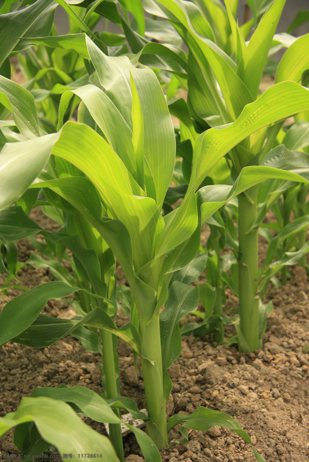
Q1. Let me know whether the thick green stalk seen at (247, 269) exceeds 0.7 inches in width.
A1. Yes

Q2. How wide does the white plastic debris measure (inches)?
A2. 1.0

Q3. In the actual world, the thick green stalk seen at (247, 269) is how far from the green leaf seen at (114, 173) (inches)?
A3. 14.8

